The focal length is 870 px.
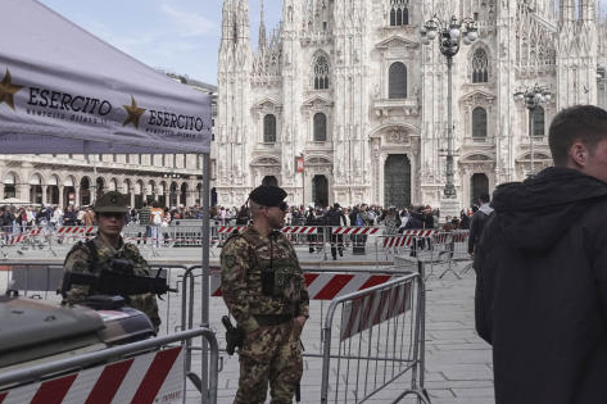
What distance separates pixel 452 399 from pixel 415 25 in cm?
4541

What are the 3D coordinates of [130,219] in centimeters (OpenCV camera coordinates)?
(-743, 77, 3932)

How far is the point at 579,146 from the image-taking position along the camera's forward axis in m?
2.69

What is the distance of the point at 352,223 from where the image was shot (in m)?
34.9

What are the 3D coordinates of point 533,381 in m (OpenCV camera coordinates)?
(0.69, 0.54, 2.56)

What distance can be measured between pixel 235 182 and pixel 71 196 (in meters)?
16.9

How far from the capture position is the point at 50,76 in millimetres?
5026

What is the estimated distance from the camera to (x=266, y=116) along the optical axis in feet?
177

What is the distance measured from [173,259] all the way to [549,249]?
22331 mm

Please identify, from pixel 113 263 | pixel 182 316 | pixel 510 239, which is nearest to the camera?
pixel 510 239

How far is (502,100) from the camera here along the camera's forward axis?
47.7m

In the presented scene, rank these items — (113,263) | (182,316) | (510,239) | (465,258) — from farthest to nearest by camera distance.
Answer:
(465,258) → (182,316) → (113,263) → (510,239)

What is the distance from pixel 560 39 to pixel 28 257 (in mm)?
32551

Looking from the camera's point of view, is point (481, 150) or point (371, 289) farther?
point (481, 150)

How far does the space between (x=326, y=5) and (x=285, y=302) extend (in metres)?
49.3

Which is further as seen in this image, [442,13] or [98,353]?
[442,13]

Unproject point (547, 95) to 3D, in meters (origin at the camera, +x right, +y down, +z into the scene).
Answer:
(12.85, -5.65, 44.85)

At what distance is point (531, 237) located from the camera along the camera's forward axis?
2511mm

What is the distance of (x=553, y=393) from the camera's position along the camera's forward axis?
2499 mm

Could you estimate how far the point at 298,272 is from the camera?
204 inches

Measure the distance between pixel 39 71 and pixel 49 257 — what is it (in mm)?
21025

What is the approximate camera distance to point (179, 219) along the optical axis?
3340 cm

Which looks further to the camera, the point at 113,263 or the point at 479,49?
the point at 479,49
